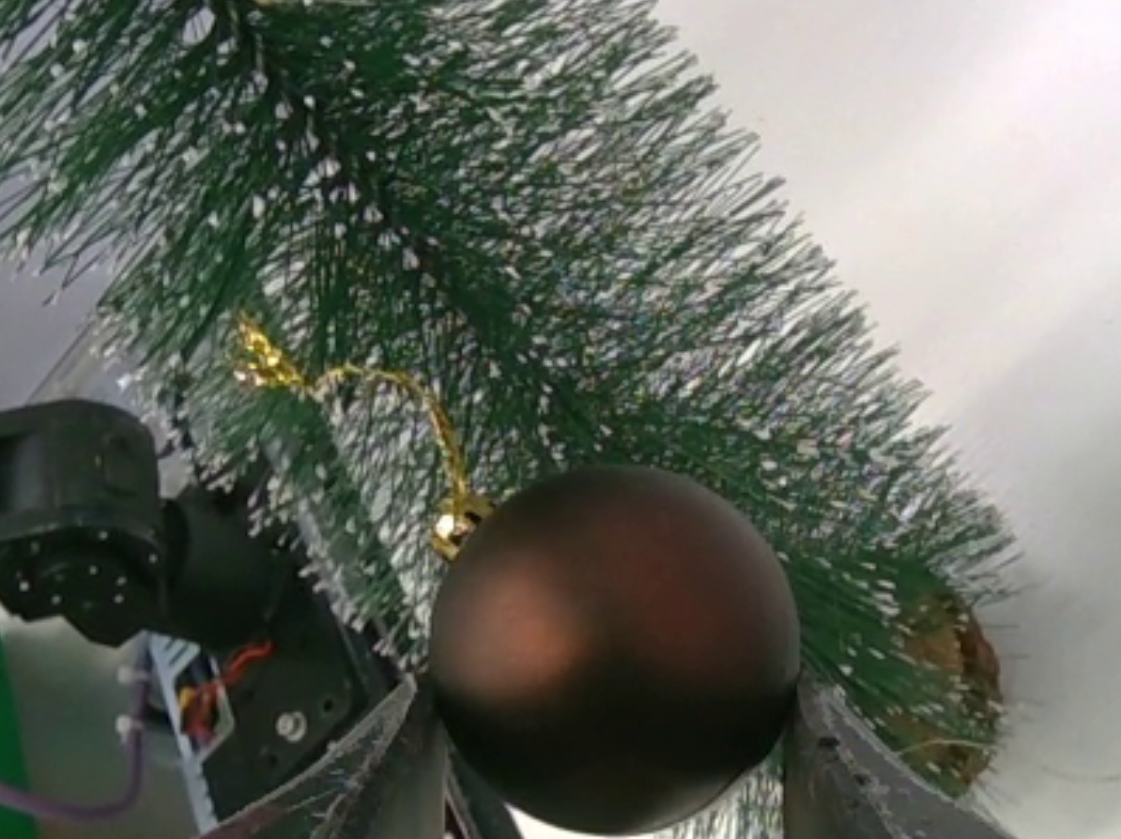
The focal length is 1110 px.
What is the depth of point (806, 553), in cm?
22.5
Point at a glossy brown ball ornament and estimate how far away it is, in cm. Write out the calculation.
Pixel: (612, 640)
Opposite edges: (474, 765), (755, 530)
Span in pixels = sqrt((755 - 474)**2 + (765 - 530)**2) = 366 px
Real span ~ 4.5 cm
Depth = focal length * real span / span in pixels = 1110 * 4.5 / 366 = 13.6 cm
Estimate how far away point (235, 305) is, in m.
0.17
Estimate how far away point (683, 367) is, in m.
0.20
